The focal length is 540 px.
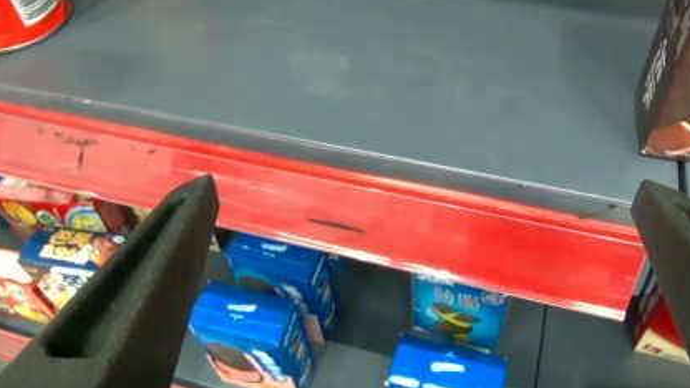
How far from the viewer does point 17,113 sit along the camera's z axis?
284mm

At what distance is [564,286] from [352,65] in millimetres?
149

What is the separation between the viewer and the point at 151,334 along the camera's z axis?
8.7 centimetres

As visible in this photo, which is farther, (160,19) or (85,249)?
(85,249)

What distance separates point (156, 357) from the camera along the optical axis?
8.9 centimetres

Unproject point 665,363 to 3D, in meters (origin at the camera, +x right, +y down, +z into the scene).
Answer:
(0.344, 0.182, 0.545)

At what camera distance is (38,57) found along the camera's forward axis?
0.31m

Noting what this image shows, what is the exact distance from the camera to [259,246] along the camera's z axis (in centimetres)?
53.0

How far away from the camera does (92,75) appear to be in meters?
0.29

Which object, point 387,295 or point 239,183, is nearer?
point 239,183

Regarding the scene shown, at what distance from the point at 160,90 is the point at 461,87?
150 millimetres

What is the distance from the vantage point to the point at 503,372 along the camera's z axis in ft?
1.40

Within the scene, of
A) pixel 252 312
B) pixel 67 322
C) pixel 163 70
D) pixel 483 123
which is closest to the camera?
pixel 67 322

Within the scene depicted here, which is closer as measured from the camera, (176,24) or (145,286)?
(145,286)

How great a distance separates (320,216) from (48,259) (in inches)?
16.80

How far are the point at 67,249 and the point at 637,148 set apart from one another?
53.9cm

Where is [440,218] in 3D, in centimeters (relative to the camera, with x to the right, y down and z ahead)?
(4.1, 1.0, 22.6)

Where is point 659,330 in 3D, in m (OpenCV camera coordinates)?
(0.331, 0.144, 0.537)

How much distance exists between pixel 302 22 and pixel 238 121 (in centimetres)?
8.6

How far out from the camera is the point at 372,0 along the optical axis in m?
0.32

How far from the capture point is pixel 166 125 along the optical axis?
266 millimetres

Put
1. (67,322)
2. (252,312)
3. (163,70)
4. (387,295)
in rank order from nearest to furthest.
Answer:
(67,322) → (163,70) → (252,312) → (387,295)

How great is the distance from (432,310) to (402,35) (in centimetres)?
33.9
